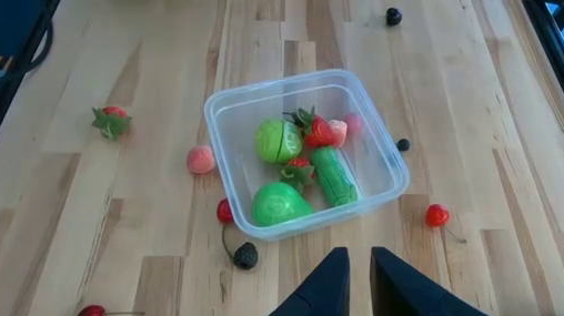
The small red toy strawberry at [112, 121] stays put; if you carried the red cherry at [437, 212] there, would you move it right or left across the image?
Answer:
left
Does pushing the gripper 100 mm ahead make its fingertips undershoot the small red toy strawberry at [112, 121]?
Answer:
Yes.
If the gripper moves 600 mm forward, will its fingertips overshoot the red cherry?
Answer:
Yes.
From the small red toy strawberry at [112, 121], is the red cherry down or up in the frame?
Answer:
down
